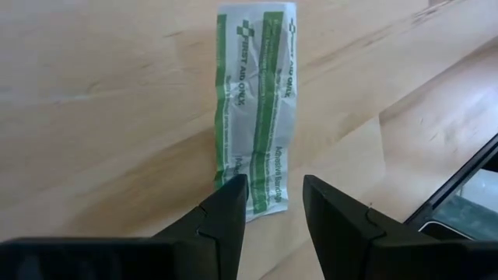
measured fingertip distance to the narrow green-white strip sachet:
2 in
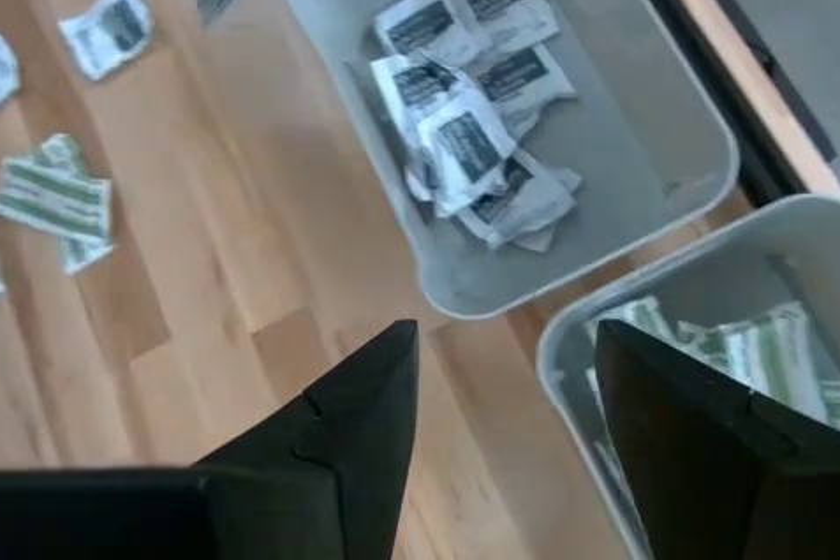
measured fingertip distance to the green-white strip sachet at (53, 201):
14 in
